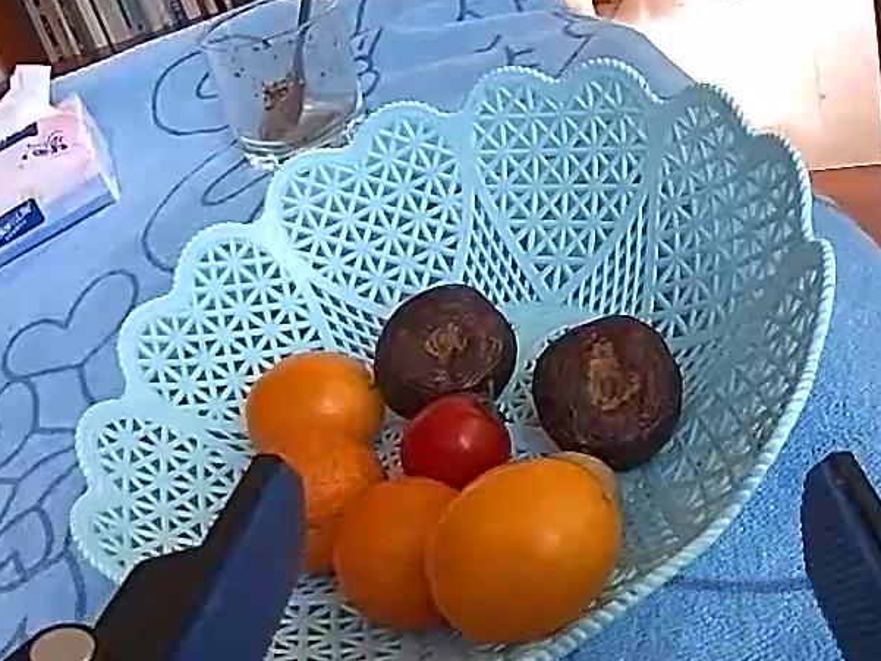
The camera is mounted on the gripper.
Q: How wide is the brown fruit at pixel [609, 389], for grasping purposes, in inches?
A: 1.5
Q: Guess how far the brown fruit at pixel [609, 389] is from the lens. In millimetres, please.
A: 226
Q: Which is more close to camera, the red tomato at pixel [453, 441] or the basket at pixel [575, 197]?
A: red tomato
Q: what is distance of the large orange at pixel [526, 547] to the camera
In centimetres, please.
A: 17.2
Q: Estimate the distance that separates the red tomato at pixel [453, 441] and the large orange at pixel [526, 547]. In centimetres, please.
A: 5.9
